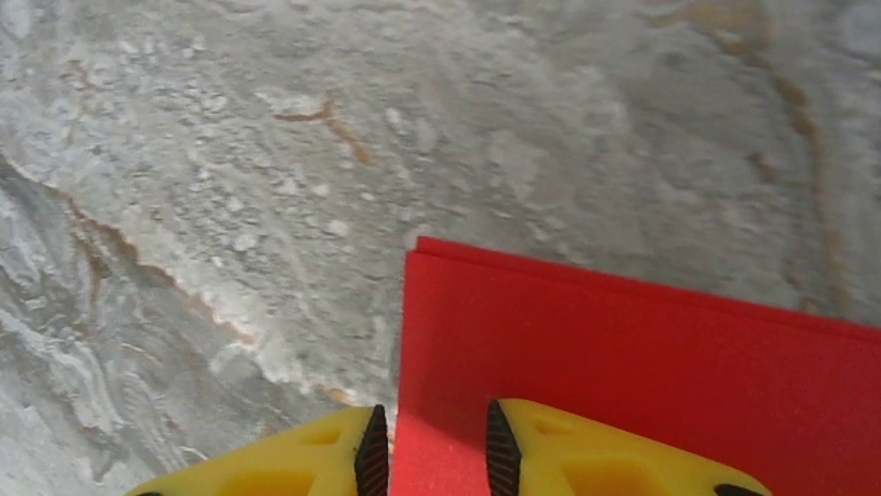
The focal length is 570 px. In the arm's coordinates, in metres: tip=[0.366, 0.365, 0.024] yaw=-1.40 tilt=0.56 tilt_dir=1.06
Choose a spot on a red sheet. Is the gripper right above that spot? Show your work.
Red sheet: pixel (776, 394)
Spot straight below the gripper: (449, 417)
Error right in the picture ≈ 0.048 m
Error up in the picture ≈ 0.012 m
Picture right, in the arm's axes = (cos(yaw), sin(yaw)) = (cos(-1.40), sin(-1.40)) = (0.170, -0.985)
Picture up, in the arm's axes = (-sin(yaw), cos(yaw)) = (0.985, 0.170)
Move = error right × picture right + error up × picture up = 0.048 × (0.170, -0.985) + 0.012 × (0.985, 0.170) = (0.020, -0.045) m
Target = tip + move = (0.366, 0.365) + (0.020, -0.045) = (0.386, 0.320) m
Distance to move = √(0.020² + (-0.045)²) = 0.049 m
Lined up (within 0.02 m)? 0.049 ≥ 0.02, so no
